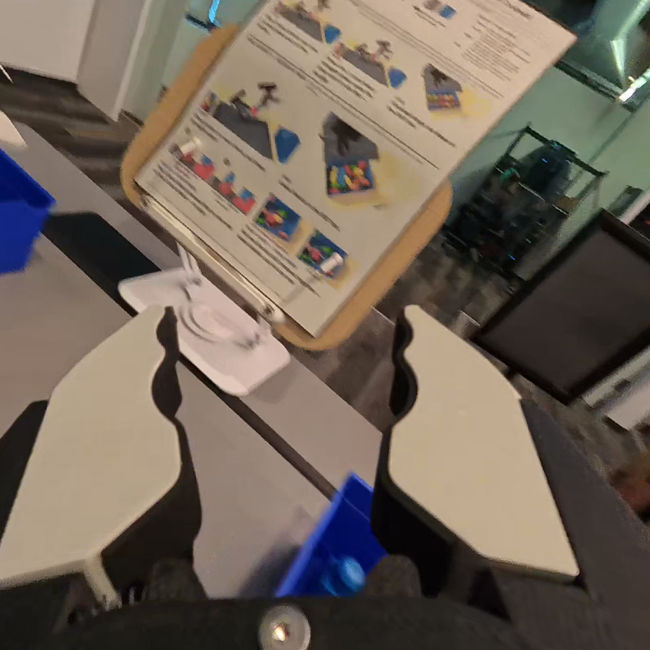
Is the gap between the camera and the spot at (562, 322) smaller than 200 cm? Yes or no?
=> Yes
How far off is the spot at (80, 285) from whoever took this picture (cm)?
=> Approximately 53.0 cm
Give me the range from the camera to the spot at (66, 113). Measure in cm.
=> Approximately 272.0 cm
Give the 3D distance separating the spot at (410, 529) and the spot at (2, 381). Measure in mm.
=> Approximately 440 mm
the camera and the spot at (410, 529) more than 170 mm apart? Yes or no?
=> No
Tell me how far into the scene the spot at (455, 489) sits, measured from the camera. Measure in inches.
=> Approximately 2.9 in
